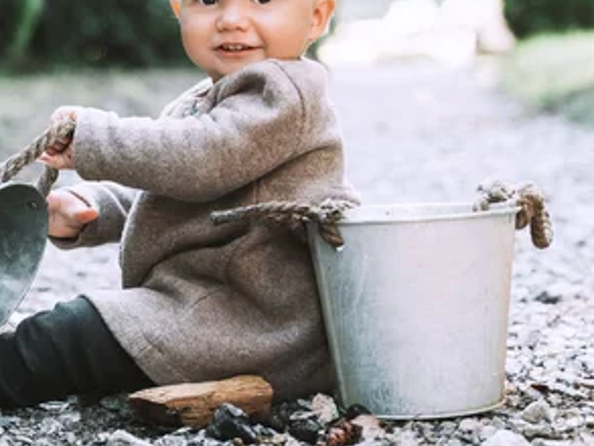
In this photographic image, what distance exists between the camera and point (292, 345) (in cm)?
245

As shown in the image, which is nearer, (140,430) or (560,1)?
(140,430)

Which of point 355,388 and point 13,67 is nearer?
point 355,388

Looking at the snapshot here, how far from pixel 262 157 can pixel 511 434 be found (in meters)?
0.66

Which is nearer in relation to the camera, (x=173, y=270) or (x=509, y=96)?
(x=173, y=270)

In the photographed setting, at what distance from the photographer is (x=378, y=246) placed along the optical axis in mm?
2257

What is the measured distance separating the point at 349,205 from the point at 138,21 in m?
11.7

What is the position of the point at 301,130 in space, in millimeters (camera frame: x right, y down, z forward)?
(7, -173, 2351)

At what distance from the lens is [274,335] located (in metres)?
2.43

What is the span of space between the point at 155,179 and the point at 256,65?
296mm

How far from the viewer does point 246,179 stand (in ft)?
7.65

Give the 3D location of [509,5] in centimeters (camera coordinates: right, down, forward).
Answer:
(238, -244, 1417)

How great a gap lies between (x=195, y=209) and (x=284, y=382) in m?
0.38

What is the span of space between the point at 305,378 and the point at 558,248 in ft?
5.74

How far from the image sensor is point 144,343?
2.38 metres

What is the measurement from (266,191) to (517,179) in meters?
3.55

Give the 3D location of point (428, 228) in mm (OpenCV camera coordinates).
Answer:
(232, 8, 2244)

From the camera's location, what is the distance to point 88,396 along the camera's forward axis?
2.51m

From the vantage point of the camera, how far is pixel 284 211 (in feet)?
7.48

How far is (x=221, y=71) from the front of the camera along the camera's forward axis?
2455 millimetres

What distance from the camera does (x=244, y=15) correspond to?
2365 millimetres

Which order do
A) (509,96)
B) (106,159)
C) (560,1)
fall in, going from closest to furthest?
(106,159) < (509,96) < (560,1)

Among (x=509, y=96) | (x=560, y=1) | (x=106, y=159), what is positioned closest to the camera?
(x=106, y=159)
